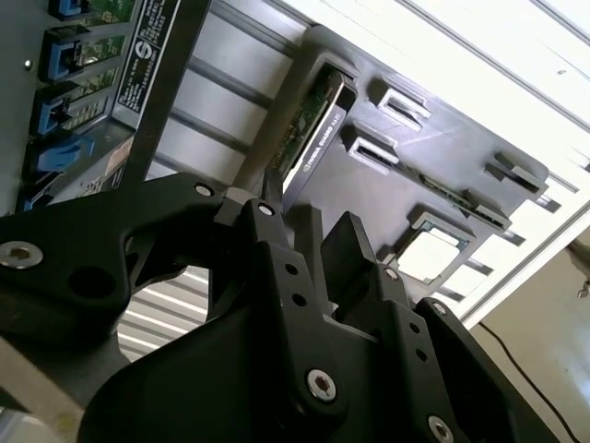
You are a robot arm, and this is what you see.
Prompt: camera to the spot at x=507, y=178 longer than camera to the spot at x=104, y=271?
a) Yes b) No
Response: a

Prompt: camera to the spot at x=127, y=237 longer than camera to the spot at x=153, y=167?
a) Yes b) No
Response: b

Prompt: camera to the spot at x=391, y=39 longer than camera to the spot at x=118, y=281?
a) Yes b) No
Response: a

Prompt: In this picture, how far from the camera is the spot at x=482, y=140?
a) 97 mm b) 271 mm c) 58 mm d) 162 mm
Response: b

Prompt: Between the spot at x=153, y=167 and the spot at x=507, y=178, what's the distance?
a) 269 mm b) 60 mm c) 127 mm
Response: a

